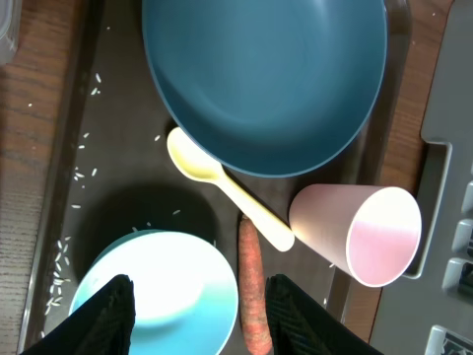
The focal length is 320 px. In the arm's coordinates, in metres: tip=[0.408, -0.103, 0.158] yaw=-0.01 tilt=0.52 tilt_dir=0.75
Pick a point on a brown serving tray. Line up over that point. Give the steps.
Brown serving tray: at (128, 197)
Where the gripper would land: (114, 200)
Gap right in the picture: about 0.010 m
Gap up in the picture: about 0.002 m
Picture right, in the arm's axes = (cos(yaw), sin(yaw)) = (cos(-0.01), sin(-0.01)) = (1.000, -0.010)
Picture up, in the arm's axes = (-sin(yaw), cos(yaw)) = (0.010, 1.000)
Move = gap right * picture right + gap up * picture up = 0.010 * (1.000, -0.010) + 0.002 * (0.010, 1.000) = (0.010, 0.002) m
Goal = tip + move = (0.408, -0.103) + (0.010, 0.002) = (0.418, -0.101) m
Distance to move = sqrt(0.010^2 + 0.002^2) = 0.010 m
Lined up already (within 0.02 m)? 0.010 < 0.02, so yes
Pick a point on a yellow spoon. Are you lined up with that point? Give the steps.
Yellow spoon: at (202, 169)
Where the gripper would land: (114, 200)
Gap right in the picture: about 0.067 m
Gap up in the picture: about 0.024 m
Picture right, in the arm's axes = (cos(yaw), sin(yaw)) = (cos(-0.01), sin(-0.01)) = (1.000, -0.010)
Picture up, in the arm's axes = (-sin(yaw), cos(yaw)) = (0.010, 1.000)
Move = gap right * picture right + gap up * picture up = 0.067 * (1.000, -0.010) + 0.024 * (0.010, 1.000) = (0.067, 0.023) m
Goal = tip + move = (0.408, -0.103) + (0.067, 0.023) = (0.475, -0.080) m
Distance to move = sqrt(0.067^2 + 0.023^2) = 0.071 m
Lined up (within 0.02 m)? 0.071 >= 0.02, so no
